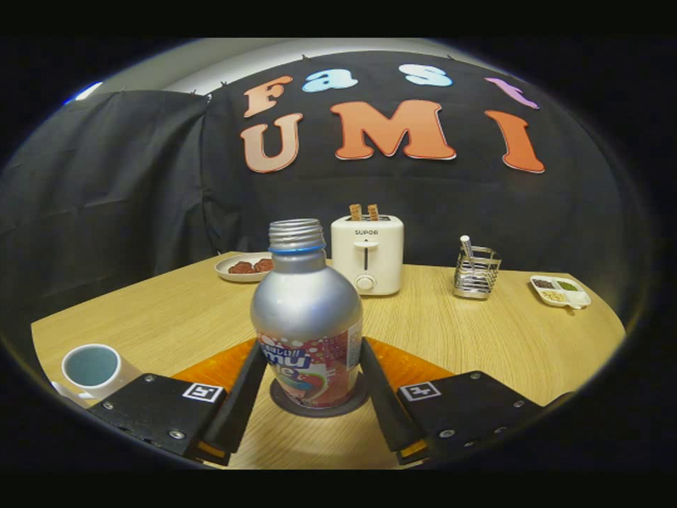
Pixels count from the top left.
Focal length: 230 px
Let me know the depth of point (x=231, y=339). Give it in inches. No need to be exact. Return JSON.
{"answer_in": 11}

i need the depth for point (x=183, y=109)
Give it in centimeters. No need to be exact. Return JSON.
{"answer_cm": 62}

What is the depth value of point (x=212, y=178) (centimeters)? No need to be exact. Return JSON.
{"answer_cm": 78}

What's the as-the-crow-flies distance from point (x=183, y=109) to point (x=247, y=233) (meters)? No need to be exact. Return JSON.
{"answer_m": 0.73}

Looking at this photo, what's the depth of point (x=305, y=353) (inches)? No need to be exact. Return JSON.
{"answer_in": 4}

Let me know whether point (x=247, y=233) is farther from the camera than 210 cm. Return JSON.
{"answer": false}

